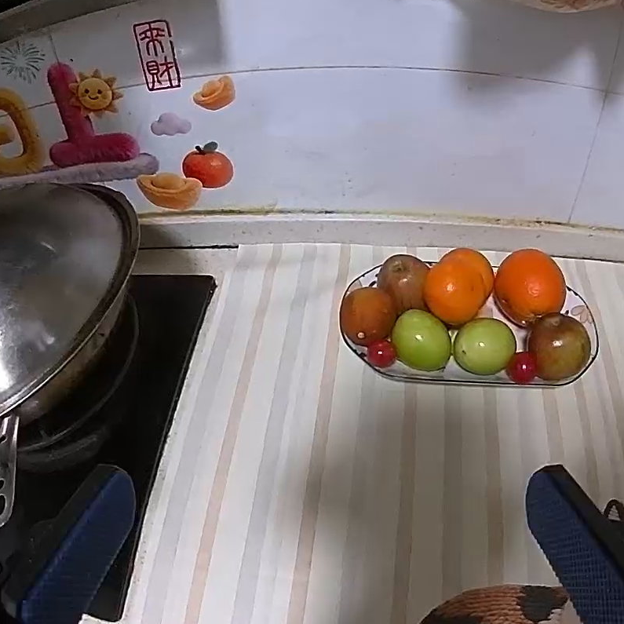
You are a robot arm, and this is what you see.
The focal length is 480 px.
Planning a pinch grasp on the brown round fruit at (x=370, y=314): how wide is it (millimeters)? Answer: About 54 mm across.
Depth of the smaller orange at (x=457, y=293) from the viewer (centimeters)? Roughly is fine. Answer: Depth: 43 cm.
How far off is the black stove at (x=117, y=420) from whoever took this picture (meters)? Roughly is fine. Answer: Close to 0.45 m.
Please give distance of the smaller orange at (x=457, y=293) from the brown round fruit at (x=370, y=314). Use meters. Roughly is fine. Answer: My estimate is 0.08 m.
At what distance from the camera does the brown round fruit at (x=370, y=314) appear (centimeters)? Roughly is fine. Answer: 45 cm.
